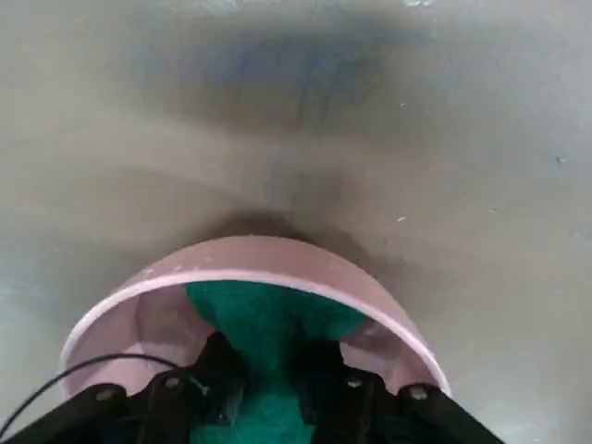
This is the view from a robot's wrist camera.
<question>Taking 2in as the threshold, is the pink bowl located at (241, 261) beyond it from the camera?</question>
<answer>Yes.</answer>
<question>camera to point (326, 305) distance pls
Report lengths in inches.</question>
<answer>Approx. 5.0in.</answer>
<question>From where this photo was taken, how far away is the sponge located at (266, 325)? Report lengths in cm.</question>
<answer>Approx. 12.3cm.</answer>
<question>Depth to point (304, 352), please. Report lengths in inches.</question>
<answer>Approx. 4.9in.</answer>
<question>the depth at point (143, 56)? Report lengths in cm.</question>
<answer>Approx. 11.9cm.</answer>
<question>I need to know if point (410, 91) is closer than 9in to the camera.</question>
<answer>Yes.</answer>
